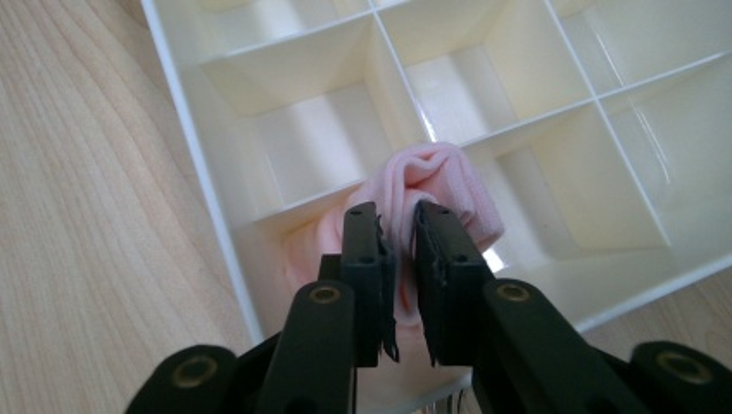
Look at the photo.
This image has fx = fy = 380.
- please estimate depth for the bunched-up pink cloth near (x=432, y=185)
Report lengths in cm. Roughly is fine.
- 10 cm
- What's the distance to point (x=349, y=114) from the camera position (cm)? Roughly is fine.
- 18 cm
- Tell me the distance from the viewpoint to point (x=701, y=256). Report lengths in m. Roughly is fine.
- 0.11 m
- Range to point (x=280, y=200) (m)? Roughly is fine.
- 0.17 m
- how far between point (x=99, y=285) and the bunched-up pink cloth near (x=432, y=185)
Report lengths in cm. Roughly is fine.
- 15 cm
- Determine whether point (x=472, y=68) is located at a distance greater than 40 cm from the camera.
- no
